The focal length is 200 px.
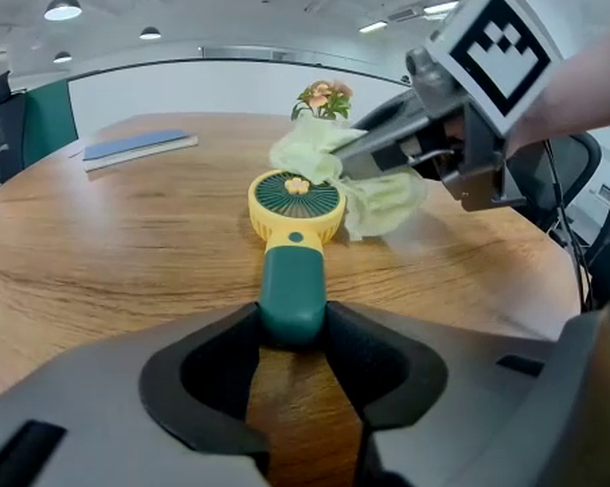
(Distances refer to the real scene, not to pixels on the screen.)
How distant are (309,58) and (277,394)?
623.1cm

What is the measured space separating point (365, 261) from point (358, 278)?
2.2cm

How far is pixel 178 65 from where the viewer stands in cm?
53.7

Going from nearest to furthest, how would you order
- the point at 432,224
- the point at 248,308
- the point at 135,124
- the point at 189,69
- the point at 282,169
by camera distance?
1. the point at 248,308
2. the point at 282,169
3. the point at 432,224
4. the point at 135,124
5. the point at 189,69

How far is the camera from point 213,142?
367 millimetres

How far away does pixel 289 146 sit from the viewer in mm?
168

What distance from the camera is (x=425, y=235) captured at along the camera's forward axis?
0.699 feet

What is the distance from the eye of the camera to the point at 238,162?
0.293 metres

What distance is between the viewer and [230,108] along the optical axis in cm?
72.2

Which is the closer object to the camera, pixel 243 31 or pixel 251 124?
pixel 251 124

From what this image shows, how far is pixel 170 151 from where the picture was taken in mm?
300

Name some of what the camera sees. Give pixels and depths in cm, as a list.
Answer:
- fan (297, 209): 13.2 cm

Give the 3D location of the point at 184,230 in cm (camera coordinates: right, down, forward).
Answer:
(-10.6, -0.9, 16.4)

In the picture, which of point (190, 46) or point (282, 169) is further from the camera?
point (190, 46)

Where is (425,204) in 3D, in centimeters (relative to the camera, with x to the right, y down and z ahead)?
(17.6, -5.2, 27.3)

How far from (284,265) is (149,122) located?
2.449ft

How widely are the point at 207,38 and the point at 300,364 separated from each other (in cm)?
626.1

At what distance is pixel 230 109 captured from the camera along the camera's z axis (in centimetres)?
72.7
